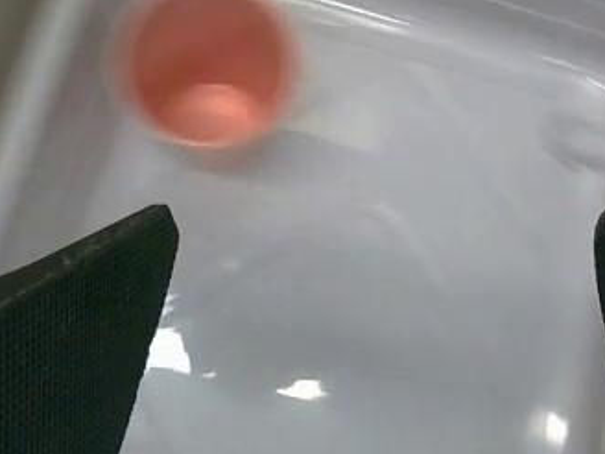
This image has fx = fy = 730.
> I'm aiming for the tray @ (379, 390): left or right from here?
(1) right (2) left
(2)
